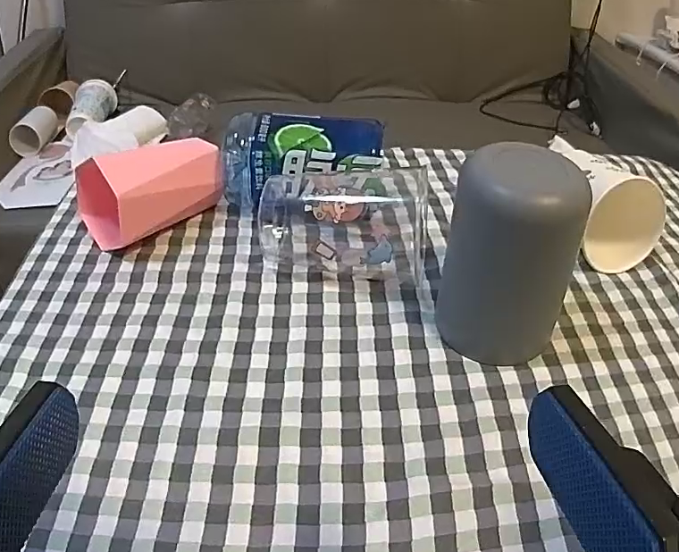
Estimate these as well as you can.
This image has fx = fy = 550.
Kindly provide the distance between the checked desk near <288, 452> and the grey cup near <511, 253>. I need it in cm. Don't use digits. Thirteen centimetres
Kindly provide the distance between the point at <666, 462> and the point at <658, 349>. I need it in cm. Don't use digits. Eight centimetres
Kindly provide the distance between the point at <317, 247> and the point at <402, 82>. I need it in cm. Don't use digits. Ninety centimetres
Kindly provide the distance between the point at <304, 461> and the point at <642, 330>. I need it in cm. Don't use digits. Twenty-two centimetres
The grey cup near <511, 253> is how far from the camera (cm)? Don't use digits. Twenty-four centimetres
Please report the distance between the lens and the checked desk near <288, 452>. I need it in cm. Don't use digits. Twenty-three centimetres
